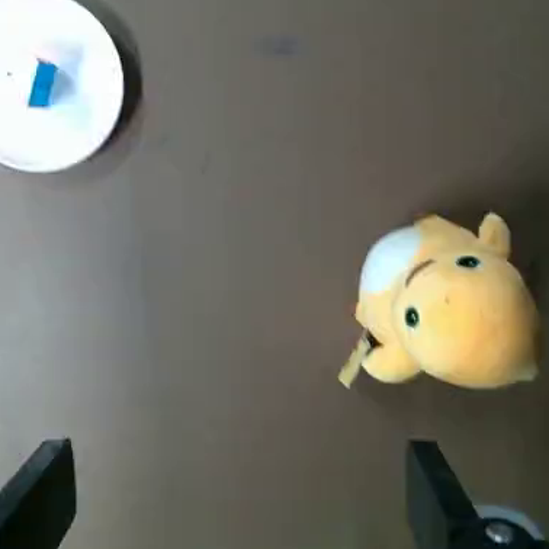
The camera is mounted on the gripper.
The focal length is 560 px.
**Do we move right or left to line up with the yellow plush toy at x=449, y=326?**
To grasp the yellow plush toy at x=449, y=326, the jaws have to slide right.

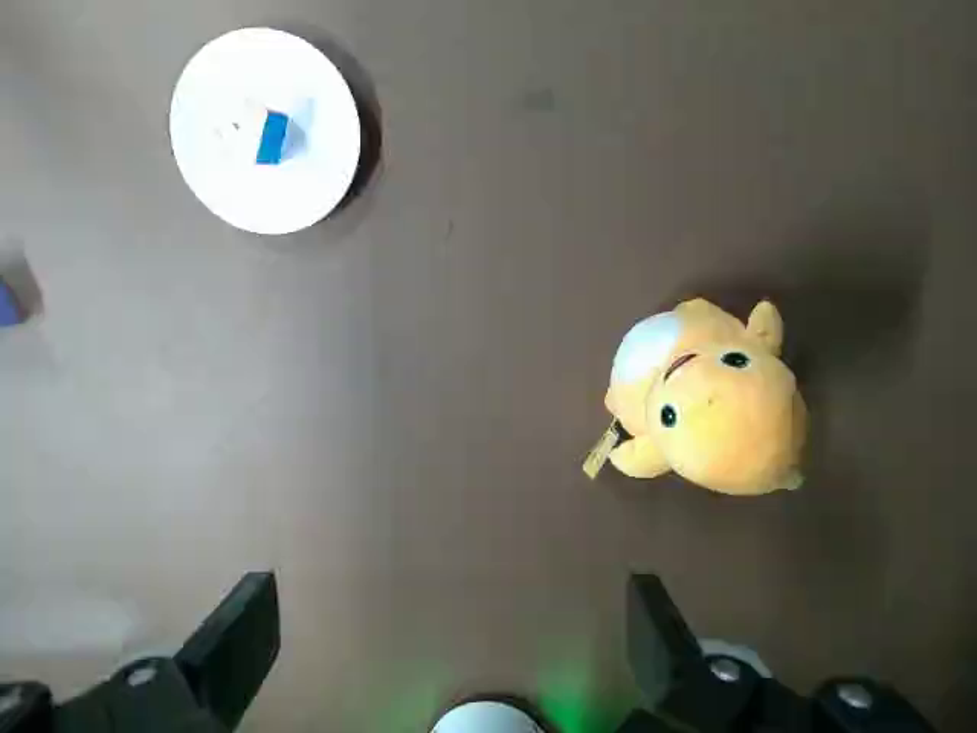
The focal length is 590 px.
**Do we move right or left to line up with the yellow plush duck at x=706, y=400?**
To grasp the yellow plush duck at x=706, y=400, the jaws have to slide right.

